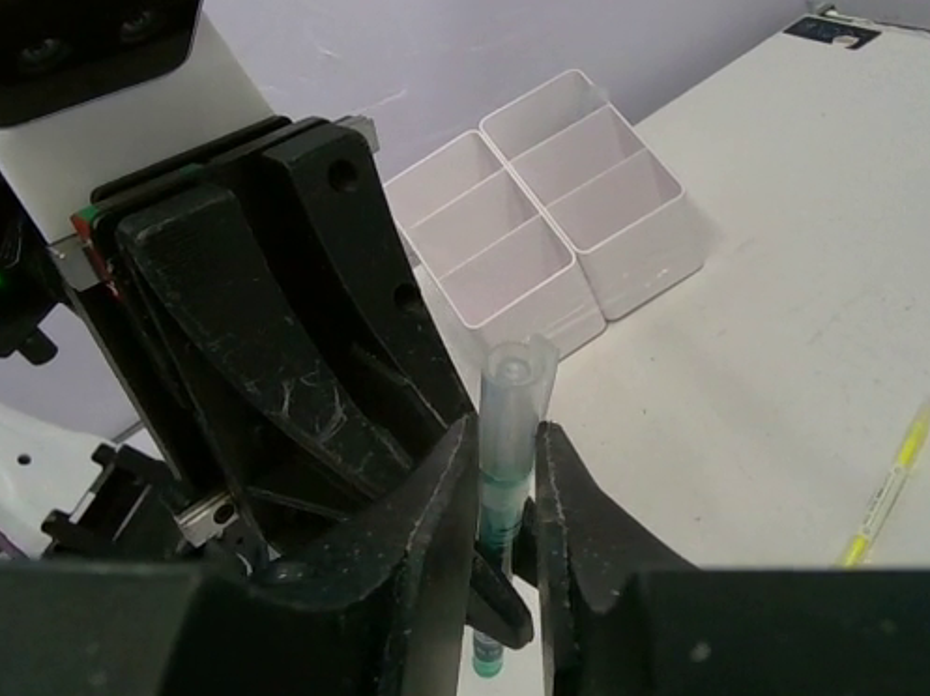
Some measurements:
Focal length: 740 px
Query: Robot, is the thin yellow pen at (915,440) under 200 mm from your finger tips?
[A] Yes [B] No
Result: B
